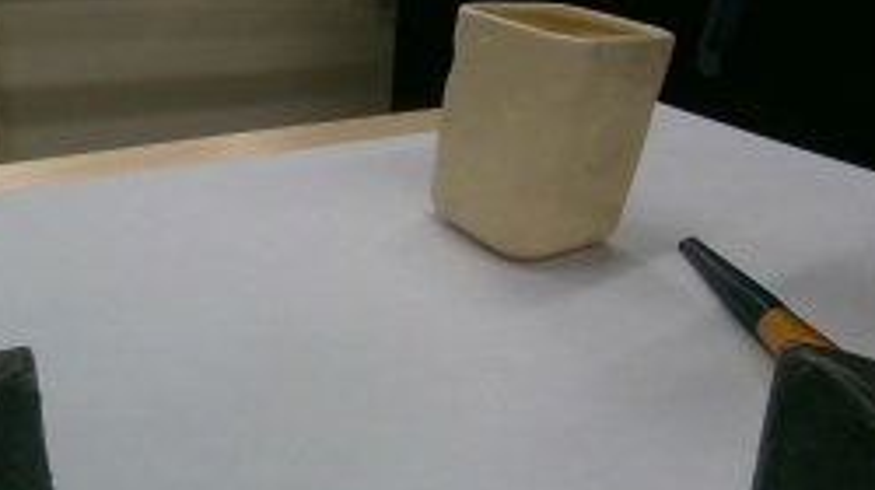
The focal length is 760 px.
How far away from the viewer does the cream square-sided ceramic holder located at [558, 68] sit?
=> about 32.3 centimetres
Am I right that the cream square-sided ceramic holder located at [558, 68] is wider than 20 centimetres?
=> no
